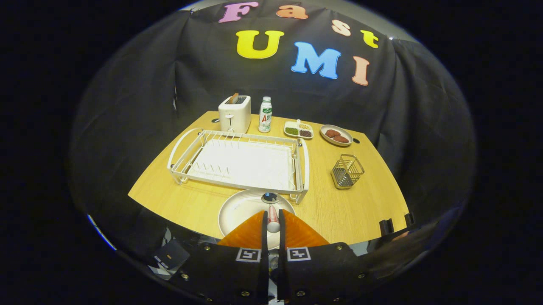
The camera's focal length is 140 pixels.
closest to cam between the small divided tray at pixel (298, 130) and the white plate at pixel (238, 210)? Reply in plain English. Comparing how far the small divided tray at pixel (298, 130) and the white plate at pixel (238, 210) are from the camera, the nearer is the white plate.
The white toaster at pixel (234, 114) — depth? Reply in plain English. The white toaster at pixel (234, 114) sits 21.3 in from the camera.
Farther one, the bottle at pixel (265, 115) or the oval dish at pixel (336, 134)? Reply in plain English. Between the bottle at pixel (265, 115) and the oval dish at pixel (336, 134), the greater distance from the camera belongs to the oval dish.
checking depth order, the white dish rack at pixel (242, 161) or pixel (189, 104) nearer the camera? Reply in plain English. Between the white dish rack at pixel (242, 161) and pixel (189, 104), the one that comes first in depth is the white dish rack at pixel (242, 161).
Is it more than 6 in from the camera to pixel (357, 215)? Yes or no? Yes
